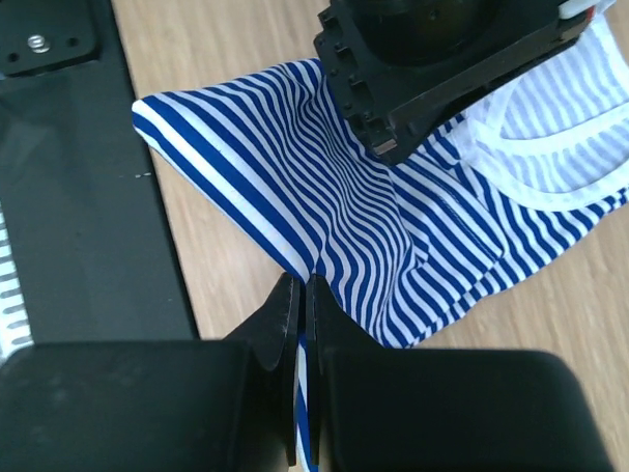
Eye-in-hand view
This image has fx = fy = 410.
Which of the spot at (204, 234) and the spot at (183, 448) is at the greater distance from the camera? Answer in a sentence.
Of the spot at (204, 234) and the spot at (183, 448), the one with the larger depth is the spot at (204, 234).
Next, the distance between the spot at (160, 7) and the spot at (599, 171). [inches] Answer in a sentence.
The estimated distance from the spot at (599, 171) to the spot at (160, 7) is 12.5 inches.
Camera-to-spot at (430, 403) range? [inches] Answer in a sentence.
From the lens, the spot at (430, 403) is about 1.2 inches away.
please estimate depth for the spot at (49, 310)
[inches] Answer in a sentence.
Looking through the camera, the spot at (49, 310) is about 10.6 inches away.
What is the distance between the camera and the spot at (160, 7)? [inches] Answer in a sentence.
From the look of it, the spot at (160, 7) is 10.8 inches from the camera.
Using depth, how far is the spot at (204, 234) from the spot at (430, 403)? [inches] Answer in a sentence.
A straight line from the spot at (204, 234) to the spot at (430, 403) would be 10.2 inches long.
